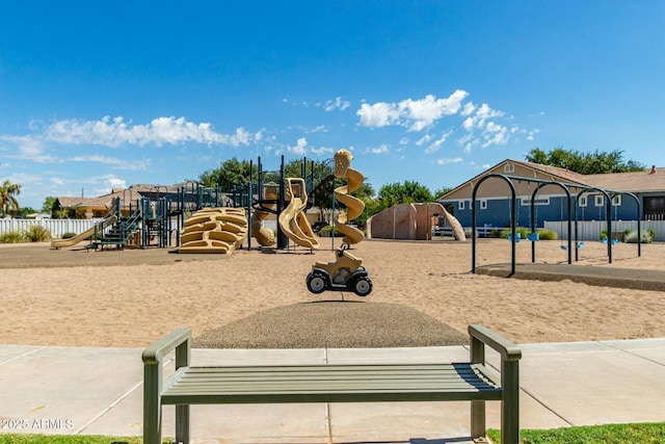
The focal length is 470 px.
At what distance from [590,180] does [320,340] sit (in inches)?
1631

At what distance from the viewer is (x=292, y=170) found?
73188 millimetres

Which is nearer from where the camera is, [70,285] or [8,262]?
[70,285]

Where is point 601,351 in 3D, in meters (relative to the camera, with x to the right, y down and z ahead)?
(3.11, 1.50, 5.45)

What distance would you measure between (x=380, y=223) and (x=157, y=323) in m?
30.0

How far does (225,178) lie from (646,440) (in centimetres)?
7256

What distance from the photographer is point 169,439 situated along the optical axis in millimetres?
3277

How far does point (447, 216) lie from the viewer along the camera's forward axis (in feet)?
108

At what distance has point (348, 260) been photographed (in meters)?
9.99

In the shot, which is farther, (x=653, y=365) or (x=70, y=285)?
(x=70, y=285)

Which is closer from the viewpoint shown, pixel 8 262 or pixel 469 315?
pixel 469 315

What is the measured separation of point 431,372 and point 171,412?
2079 mm

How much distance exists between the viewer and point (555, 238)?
109 ft

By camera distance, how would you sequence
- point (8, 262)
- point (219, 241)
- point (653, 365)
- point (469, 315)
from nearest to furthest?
point (653, 365), point (469, 315), point (8, 262), point (219, 241)

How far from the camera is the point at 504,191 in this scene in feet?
135

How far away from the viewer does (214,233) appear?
2325 cm

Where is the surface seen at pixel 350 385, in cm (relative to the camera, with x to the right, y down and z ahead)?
(11, 102, 296)

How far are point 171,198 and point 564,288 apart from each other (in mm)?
26316

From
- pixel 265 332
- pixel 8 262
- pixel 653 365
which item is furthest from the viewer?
pixel 8 262

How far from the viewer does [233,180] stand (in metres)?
71.5

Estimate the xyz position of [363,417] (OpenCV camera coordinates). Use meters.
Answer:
(0.24, 1.52, 3.67)

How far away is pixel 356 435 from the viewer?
334 cm

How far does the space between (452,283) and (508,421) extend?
963cm
